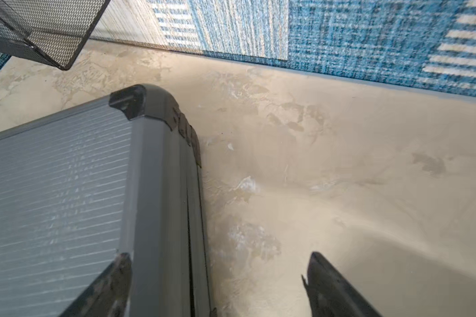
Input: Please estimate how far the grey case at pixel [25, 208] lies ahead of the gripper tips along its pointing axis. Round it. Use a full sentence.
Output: Ignoring sideways offset, the grey case is ahead of the fingertips along the approach axis by 3 inches.
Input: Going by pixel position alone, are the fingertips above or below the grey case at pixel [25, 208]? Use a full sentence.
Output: The fingertips appear below the grey case at pixel [25, 208] in the image.
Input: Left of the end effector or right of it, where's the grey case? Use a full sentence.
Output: The grey case lies to the gripper's left.
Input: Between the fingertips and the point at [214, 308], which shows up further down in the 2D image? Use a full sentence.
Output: The point at [214, 308] is further down in the 2D image.
